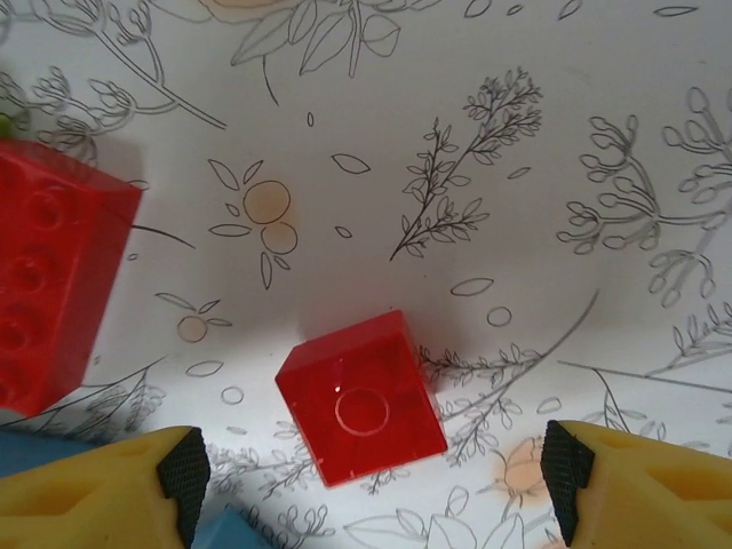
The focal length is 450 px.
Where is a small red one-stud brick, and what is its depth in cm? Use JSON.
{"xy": [360, 397], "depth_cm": 10.3}
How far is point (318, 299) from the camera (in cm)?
12.2
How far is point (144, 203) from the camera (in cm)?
11.9
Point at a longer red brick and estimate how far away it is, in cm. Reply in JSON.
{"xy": [52, 292], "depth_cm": 10.6}
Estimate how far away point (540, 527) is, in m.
0.134
